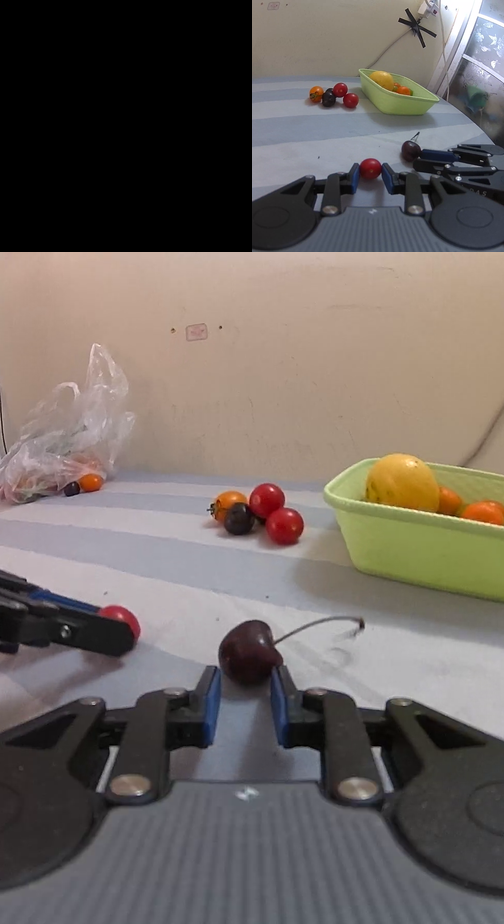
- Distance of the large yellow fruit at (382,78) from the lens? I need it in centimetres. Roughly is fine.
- 31 cm
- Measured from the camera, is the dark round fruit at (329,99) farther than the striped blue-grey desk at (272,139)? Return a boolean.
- True
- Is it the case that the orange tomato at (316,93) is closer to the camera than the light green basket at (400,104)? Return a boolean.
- True
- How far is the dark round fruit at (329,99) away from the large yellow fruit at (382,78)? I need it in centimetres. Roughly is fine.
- 13 cm
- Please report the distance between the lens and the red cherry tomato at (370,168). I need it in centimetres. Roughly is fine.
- 14 cm
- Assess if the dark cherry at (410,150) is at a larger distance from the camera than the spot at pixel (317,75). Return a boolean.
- False
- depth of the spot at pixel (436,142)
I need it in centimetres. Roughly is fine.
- 27 cm
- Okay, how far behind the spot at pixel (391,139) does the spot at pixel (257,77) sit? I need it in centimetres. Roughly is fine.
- 5 cm
